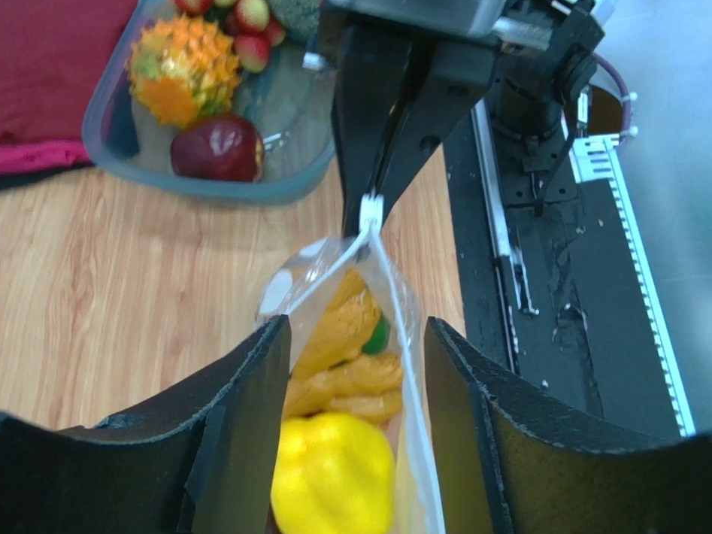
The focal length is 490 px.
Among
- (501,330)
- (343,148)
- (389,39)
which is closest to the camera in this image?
(389,39)

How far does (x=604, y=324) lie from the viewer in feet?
1.363

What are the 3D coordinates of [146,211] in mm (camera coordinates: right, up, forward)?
(-217, 57, 509)

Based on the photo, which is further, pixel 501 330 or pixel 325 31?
pixel 501 330

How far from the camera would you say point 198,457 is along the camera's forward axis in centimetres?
6.6

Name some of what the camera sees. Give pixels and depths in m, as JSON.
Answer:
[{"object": "red apple", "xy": [218, 148], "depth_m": 0.446}, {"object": "grey tray", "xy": [212, 191], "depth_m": 0.417}, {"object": "spiky orange fruit", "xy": [183, 71], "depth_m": 0.446}]

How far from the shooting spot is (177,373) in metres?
0.438

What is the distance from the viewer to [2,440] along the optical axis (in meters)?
0.035

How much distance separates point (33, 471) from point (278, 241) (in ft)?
1.469

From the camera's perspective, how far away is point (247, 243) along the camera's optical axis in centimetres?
48.4

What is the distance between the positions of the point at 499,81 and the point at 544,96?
106 millimetres

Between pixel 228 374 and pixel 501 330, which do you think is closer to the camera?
pixel 228 374

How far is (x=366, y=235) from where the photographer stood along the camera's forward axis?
8.58 inches

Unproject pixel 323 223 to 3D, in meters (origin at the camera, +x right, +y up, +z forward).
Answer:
(-0.032, 0.043, 0.485)

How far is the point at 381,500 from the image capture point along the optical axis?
27.0cm

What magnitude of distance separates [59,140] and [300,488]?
44.9 centimetres

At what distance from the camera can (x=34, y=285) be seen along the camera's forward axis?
0.487 metres

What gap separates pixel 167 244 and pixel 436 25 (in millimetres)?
403
